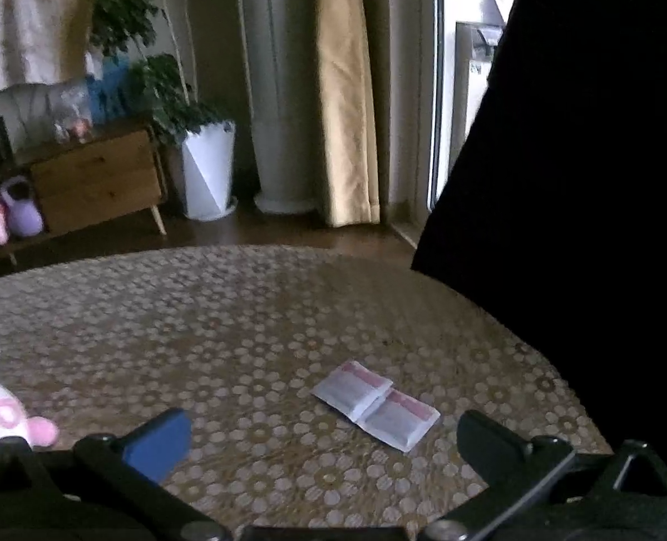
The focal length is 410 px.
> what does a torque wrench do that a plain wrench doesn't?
It lets you tighten a fastener to a set torque.
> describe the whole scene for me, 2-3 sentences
A round-edged table with a flower-patterned cover fills the foreground, with two small white and pink packets on it and part of a pink and white object at the left edge. Behind it are a low wooden cabinet, a plant in a white pot and a yellowish curtain near a bright doorway or window. A large black shape blocks much of the right side, and two gripper fingers show at the bottom.
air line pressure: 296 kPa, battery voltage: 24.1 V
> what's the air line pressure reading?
296 kPa
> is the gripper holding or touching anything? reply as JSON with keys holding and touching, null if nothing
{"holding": null, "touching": null}
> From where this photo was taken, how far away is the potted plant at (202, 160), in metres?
1.53 meters
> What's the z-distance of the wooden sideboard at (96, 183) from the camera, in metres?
1.40 meters
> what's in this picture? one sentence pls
A robot gripper's view over a flower-patterned tabletop with two small white and pink packets, in a dim room with a plant, a cabinet and a curtain.
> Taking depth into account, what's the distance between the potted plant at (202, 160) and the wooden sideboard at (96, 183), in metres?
0.43 meters
